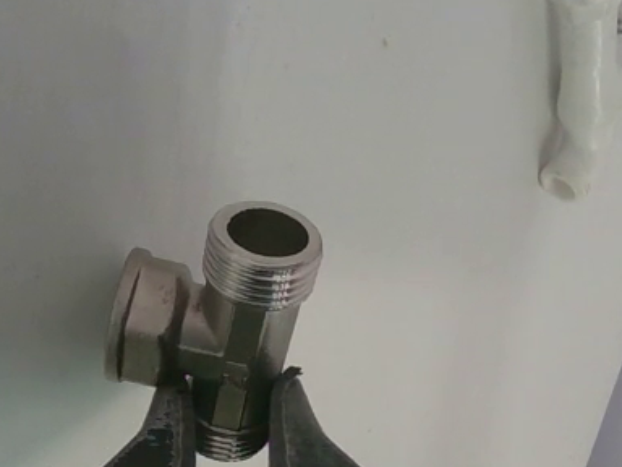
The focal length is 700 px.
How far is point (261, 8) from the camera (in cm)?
14.9
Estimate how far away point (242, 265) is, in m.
0.119
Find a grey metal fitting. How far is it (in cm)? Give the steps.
Pixel: (206, 331)
Edge pixels: (117, 292), (289, 345)
Size in the image = √((289 − 117)² + (345 − 292)²) = 180 px
True size ≈ 3.4 cm
Depth = focal length × true size / size in the image = 700 × 3.4 / 180 = 13.2 cm
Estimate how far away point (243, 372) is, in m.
0.132
